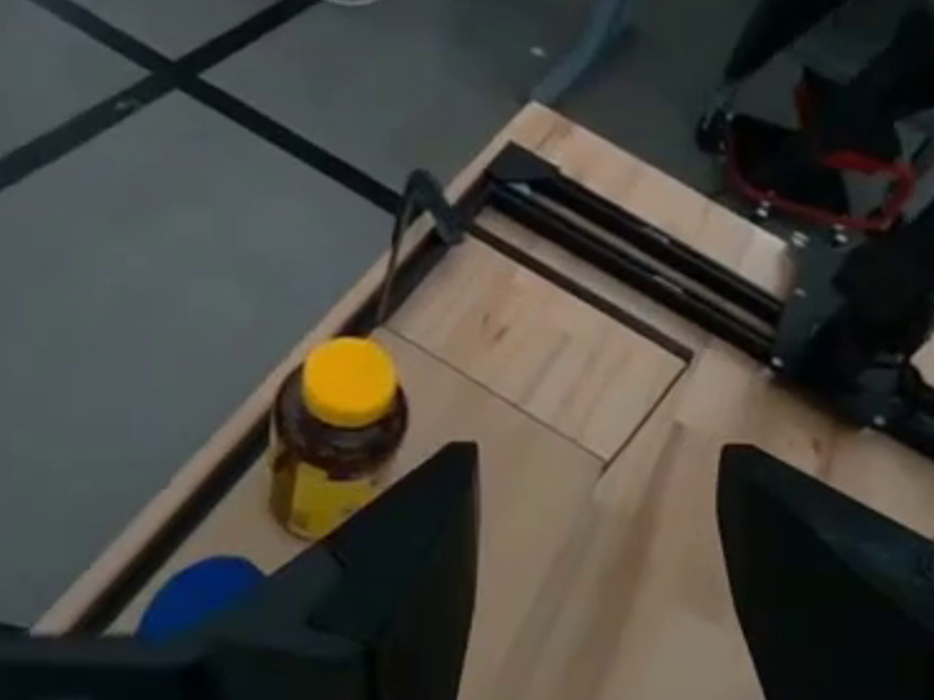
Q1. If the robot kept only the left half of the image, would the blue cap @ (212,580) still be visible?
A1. yes

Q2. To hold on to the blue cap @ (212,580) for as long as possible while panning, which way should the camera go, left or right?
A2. left

